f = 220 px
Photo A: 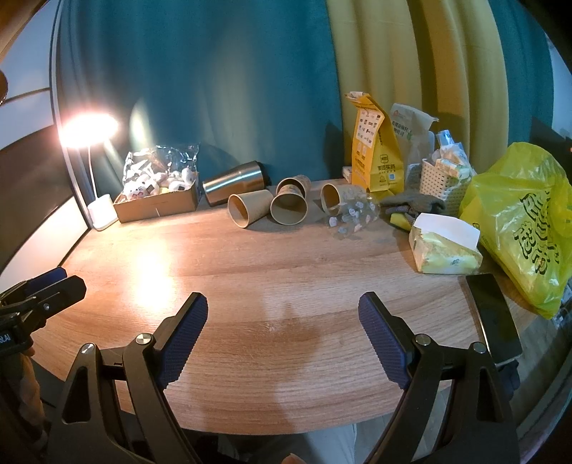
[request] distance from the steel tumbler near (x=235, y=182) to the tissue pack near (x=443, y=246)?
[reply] Roughly 0.479 m
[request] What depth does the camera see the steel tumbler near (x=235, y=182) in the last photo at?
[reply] Roughly 0.539 m
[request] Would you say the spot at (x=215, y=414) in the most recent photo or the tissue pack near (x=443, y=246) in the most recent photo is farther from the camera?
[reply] The tissue pack near (x=443, y=246) in the most recent photo
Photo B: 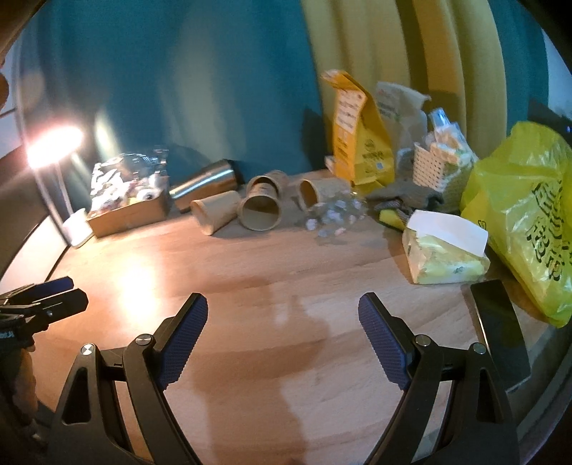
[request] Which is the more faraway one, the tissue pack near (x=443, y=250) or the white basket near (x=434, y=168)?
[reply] The white basket
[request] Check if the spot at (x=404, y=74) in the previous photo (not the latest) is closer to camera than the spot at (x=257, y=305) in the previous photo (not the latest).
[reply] No
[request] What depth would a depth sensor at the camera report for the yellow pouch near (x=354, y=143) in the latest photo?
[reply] Roughly 0.360 m
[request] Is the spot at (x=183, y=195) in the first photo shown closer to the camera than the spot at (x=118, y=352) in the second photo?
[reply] No
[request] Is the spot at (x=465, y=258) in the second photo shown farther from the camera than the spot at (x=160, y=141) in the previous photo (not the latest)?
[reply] No
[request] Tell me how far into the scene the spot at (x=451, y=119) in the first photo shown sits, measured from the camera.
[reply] Roughly 0.435 m
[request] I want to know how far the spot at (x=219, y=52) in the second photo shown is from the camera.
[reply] Roughly 0.369 m
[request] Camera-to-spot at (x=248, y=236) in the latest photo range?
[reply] Roughly 0.396 m
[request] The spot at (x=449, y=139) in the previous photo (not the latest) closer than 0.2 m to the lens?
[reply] No
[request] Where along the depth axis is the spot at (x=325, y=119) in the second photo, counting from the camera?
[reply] Roughly 0.529 m
